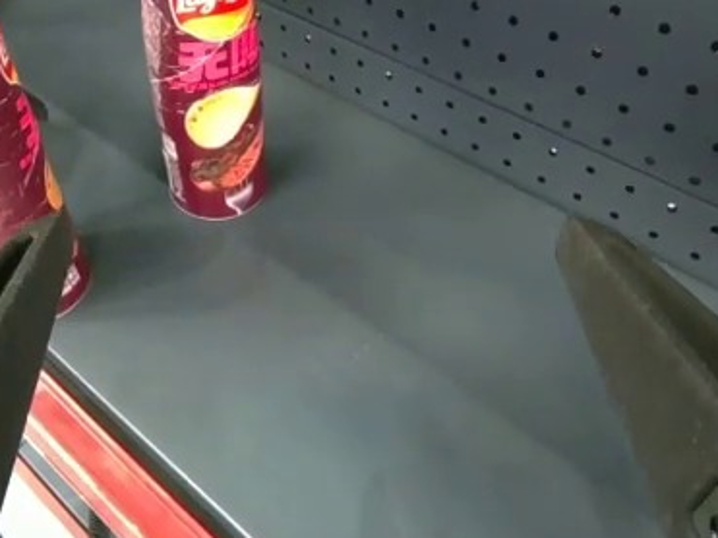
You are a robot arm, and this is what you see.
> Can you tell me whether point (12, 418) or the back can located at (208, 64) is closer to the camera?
point (12, 418)
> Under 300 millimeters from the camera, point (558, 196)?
no
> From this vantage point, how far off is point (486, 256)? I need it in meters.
around 0.402 meters
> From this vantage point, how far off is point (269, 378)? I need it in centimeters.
around 33.1 centimeters
